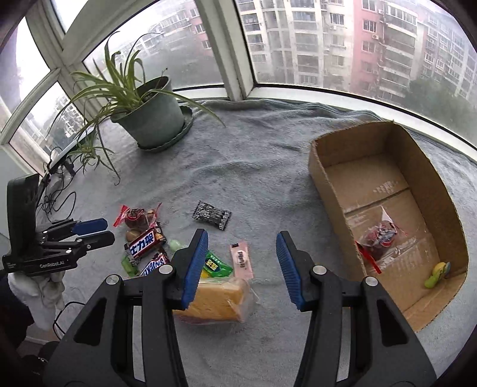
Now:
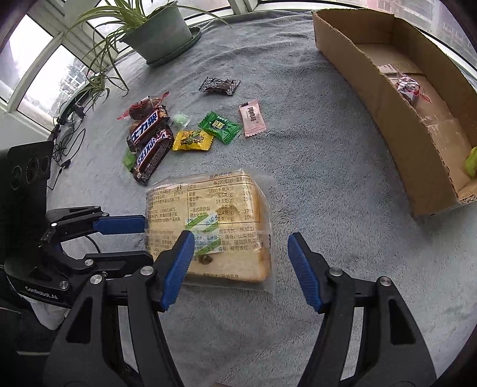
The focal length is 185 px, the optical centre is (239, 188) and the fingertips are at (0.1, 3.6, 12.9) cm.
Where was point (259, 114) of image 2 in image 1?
[247, 261]
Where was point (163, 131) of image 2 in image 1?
[161, 254]
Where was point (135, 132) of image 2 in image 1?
[133, 247]
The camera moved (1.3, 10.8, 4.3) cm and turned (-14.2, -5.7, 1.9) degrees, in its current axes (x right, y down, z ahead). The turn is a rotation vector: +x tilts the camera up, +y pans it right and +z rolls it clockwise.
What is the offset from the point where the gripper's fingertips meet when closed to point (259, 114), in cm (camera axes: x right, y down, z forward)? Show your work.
Match in image 1: (247, 261)
Lens distortion: too large to triangulate
Depth by eye ≈ 17.7 cm
Right of the camera ≈ 2.0 cm
Down from the camera ≈ -7.6 cm
Offset = (right, down, depth) − fingertips = (2.0, -7.6, 17.7) − (0.1, 3.6, 12.9) = (1.9, -11.2, 4.8) cm
Between the fingers? no
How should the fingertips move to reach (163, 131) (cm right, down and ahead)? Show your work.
Match in image 1: (161, 254)
Lens distortion: too large to triangulate
Depth by eye ≈ 20.9 cm
Right of the camera ≈ -9.5 cm
Down from the camera ≈ -7.2 cm
Offset = (right, down, depth) − fingertips = (-9.5, -7.2, 20.9) − (0.1, 3.6, 12.9) = (-9.6, -10.8, 8.0) cm
Between the fingers? no
